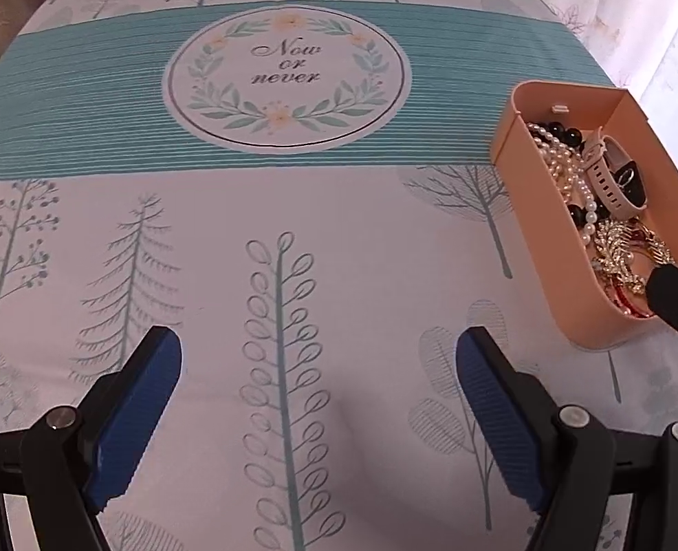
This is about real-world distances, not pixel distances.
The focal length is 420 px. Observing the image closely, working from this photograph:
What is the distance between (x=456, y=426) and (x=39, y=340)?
23.0 cm

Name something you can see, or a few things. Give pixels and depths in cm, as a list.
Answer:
- tablecloth (208, 219): 24.0 cm

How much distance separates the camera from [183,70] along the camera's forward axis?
0.303 metres

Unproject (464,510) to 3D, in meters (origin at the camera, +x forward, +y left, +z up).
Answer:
(0.177, -0.061, -0.116)

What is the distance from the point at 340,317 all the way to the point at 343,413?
0.164ft

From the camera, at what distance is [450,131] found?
285 millimetres

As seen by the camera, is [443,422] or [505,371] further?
[443,422]

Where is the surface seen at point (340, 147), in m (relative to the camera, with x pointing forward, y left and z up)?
(0.271, -0.001, 0.085)

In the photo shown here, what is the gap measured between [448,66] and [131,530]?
0.396 metres

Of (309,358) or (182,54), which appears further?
(182,54)

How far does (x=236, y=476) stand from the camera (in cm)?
18.0

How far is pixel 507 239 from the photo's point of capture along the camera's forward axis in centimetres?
24.6

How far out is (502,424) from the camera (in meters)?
0.089

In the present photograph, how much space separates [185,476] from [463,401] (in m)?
0.140

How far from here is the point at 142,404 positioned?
0.091m

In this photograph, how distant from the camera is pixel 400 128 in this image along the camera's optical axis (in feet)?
0.930

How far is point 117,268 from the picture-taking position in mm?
221

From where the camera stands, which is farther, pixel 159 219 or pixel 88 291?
pixel 159 219
